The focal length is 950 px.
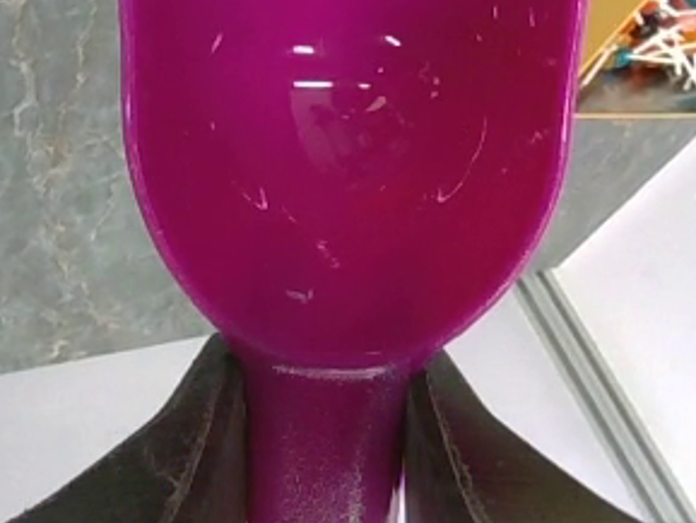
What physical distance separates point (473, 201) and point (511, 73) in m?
0.016

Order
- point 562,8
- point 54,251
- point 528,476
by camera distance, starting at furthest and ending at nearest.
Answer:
point 54,251 > point 562,8 > point 528,476

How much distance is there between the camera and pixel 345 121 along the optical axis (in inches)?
4.51

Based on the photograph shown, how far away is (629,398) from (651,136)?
0.826 feet

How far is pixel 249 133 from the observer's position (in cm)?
11.5

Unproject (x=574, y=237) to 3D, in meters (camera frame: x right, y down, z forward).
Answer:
(0.194, -0.021, 0.810)

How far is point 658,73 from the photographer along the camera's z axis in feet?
1.807

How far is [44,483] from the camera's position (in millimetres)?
569

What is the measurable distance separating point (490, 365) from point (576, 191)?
0.170m

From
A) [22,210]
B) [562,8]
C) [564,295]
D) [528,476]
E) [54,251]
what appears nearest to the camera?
[528,476]

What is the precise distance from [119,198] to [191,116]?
35.8cm

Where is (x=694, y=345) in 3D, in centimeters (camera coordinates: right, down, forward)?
(28.1, 6.8, 76.6)

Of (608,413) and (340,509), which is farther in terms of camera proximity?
(608,413)

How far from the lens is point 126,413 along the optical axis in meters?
0.616

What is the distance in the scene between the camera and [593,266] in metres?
0.839

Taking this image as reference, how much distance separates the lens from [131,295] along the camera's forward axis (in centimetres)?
55.4

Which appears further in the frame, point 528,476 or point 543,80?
point 543,80

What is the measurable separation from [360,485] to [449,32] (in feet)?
0.195

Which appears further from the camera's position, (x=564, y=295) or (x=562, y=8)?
(x=564, y=295)

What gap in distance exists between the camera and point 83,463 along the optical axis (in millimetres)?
586

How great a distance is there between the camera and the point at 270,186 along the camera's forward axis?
11.6 cm

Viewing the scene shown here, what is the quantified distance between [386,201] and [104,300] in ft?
1.477

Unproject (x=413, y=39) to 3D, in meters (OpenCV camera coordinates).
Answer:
(0.008, -0.027, 0.112)
